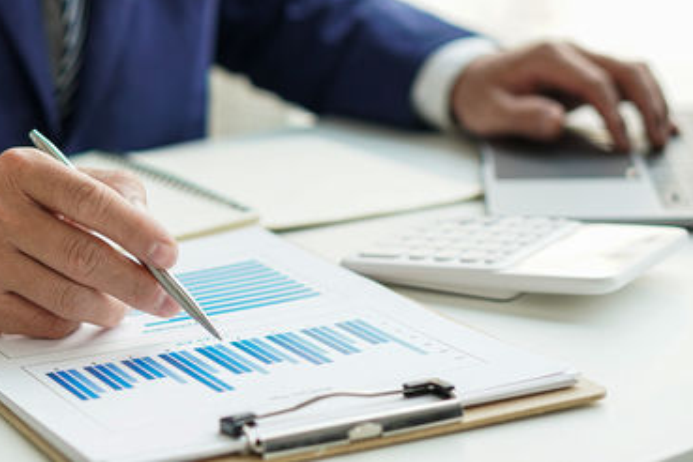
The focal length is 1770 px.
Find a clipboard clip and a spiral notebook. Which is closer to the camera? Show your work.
Clipboard clip: at (350, 423), depth ≈ 69.5 cm
Spiral notebook: at (177, 198), depth ≈ 98.3 cm
Compare the depths: 69.5 < 98.3
Answer: clipboard clip
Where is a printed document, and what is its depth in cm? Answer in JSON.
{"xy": [235, 374], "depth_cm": 74.4}
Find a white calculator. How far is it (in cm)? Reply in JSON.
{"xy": [515, 254], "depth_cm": 86.6}
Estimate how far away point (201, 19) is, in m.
1.278
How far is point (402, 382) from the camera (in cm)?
73.3
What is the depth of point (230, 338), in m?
0.782
